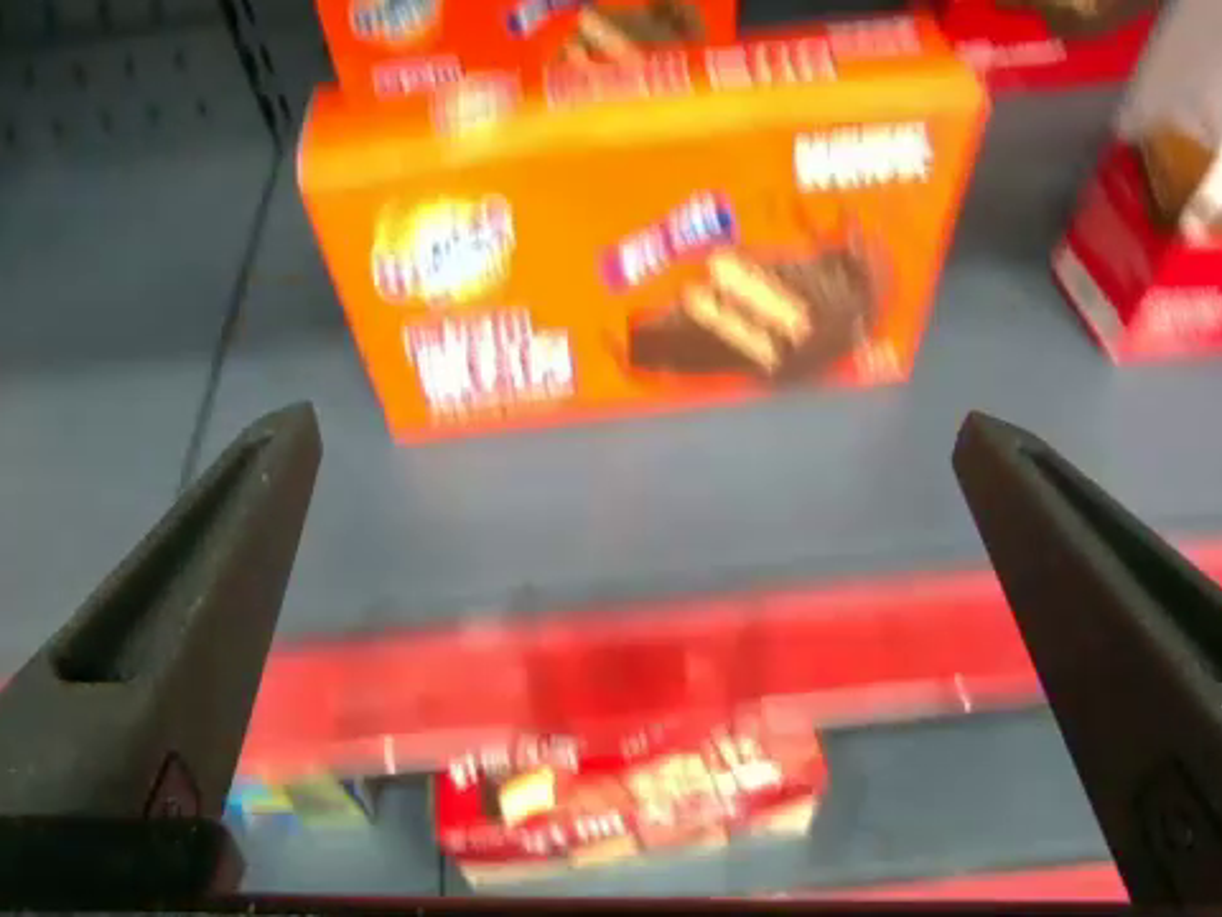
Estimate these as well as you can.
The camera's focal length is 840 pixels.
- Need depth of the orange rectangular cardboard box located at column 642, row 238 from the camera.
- Depth: 24.8 centimeters.
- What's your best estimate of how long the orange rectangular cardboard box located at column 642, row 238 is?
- Roughly 18.8 centimeters at its longest.
